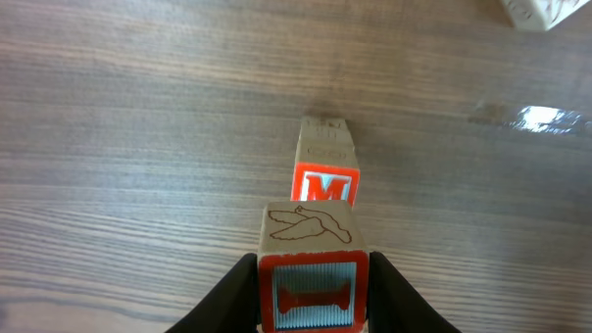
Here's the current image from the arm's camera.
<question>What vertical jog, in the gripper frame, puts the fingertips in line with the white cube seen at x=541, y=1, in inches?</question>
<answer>up 2.9in</answer>
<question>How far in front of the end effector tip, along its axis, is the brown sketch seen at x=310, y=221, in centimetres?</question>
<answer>about 0.7cm</answer>
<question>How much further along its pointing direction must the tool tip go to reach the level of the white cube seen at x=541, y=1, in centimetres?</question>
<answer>about 11.9cm</answer>
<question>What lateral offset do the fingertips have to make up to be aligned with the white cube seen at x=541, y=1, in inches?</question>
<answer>right 4.8in</answer>
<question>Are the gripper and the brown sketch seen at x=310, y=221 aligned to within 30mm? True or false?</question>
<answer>true</answer>
